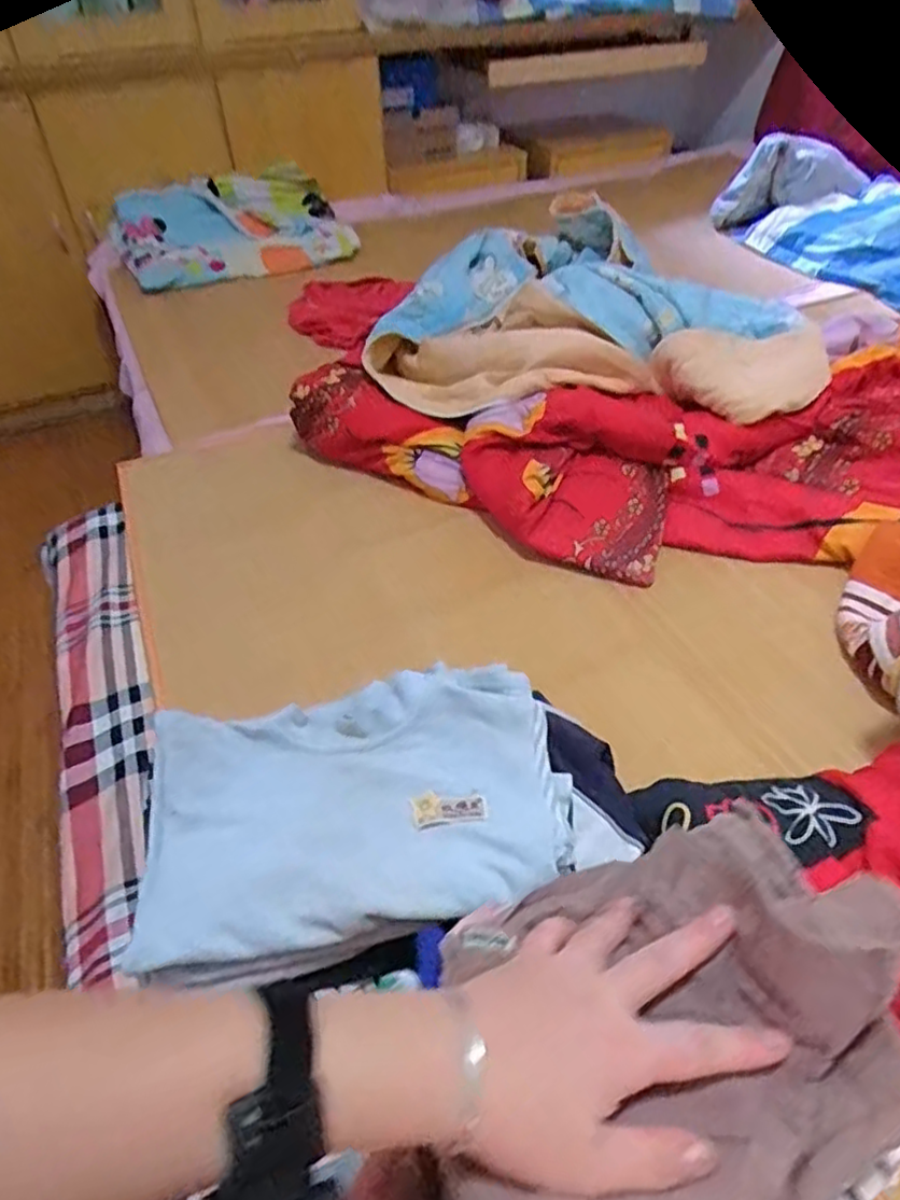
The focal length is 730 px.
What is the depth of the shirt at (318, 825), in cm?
53.3
